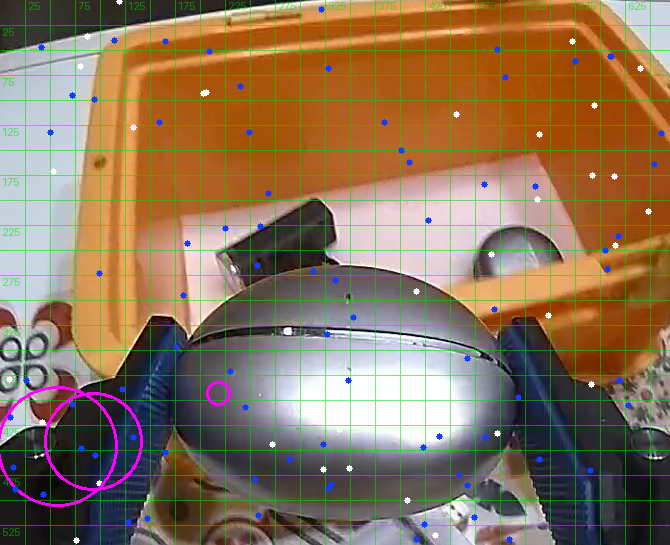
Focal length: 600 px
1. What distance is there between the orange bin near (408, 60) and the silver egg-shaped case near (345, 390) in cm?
26.8 cm
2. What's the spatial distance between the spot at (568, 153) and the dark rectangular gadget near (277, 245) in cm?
20.1 cm
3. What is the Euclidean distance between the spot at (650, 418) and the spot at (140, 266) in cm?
29.7 cm
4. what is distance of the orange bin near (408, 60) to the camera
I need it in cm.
31.9 cm
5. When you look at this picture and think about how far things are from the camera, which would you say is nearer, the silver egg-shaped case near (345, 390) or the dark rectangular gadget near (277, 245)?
The silver egg-shaped case
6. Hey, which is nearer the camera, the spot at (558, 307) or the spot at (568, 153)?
The spot at (558, 307)
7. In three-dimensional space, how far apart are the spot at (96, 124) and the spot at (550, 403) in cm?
22.7 cm
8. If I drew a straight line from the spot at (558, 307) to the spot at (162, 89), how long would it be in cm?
22.6 cm
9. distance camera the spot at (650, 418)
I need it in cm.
32.1 cm
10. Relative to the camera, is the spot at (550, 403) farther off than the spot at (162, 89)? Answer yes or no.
No
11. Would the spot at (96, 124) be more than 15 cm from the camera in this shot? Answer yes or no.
Yes
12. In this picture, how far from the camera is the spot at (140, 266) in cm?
23.7 cm
